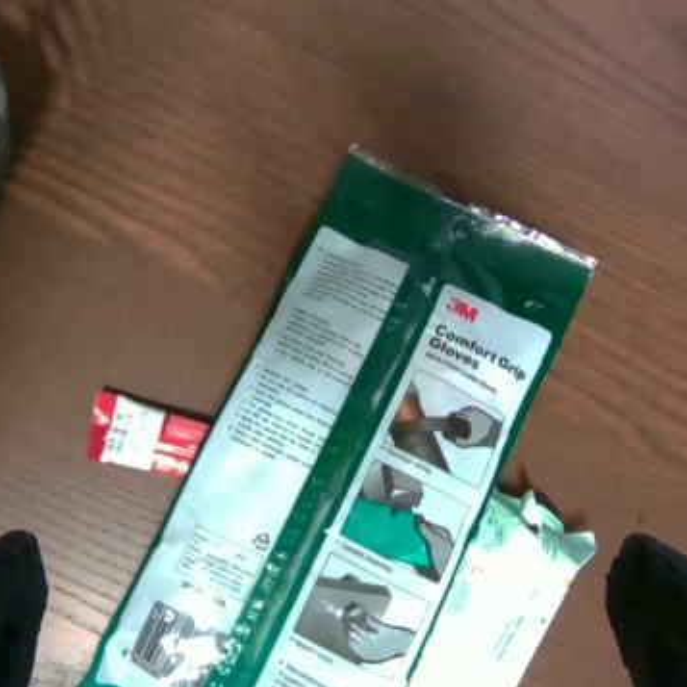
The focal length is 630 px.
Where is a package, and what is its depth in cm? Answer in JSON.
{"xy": [358, 443], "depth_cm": 29.5}
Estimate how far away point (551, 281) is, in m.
0.315
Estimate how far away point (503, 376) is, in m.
0.307
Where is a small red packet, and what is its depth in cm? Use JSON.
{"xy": [145, 435], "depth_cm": 30.9}
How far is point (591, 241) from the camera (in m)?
0.353
